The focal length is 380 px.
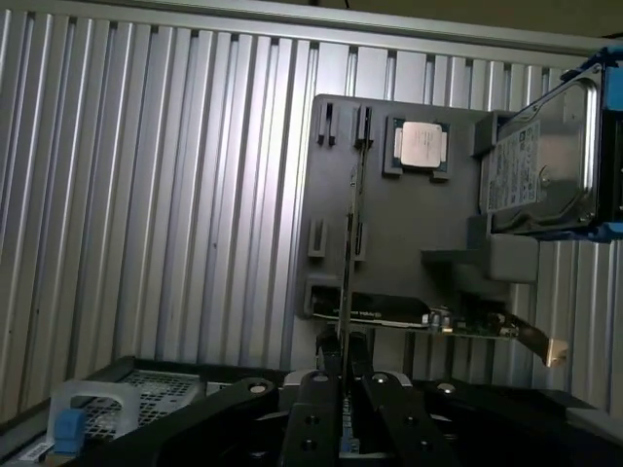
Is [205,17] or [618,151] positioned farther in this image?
[205,17]

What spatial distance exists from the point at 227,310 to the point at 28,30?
1.120 feet

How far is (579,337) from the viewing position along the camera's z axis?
0.374 metres

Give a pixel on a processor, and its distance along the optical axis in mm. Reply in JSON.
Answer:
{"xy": [421, 145], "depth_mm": 358}

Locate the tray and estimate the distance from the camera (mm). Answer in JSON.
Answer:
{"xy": [408, 223], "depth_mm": 367}

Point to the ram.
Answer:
(347,243)

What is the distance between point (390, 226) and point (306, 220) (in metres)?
0.081

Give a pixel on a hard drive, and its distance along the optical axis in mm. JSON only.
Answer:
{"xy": [541, 165], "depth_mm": 270}

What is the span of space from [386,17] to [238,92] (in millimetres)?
170

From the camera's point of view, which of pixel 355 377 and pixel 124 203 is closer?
pixel 355 377

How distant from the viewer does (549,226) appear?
0.855ft

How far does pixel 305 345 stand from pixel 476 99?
29.9 centimetres

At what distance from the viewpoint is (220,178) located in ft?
1.223

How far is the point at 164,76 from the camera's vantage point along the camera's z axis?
14.82 inches

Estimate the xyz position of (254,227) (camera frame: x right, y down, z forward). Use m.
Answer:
(-0.054, -0.010, 0.370)

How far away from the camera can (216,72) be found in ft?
1.240

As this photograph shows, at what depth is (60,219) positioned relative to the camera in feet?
1.188

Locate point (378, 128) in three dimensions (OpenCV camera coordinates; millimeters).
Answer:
(65, -106, 371)

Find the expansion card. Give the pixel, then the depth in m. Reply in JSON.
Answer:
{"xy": [467, 323], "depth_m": 0.302}

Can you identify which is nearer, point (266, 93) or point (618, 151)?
point (618, 151)

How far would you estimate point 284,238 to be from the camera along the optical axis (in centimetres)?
36.9

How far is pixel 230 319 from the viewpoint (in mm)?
361
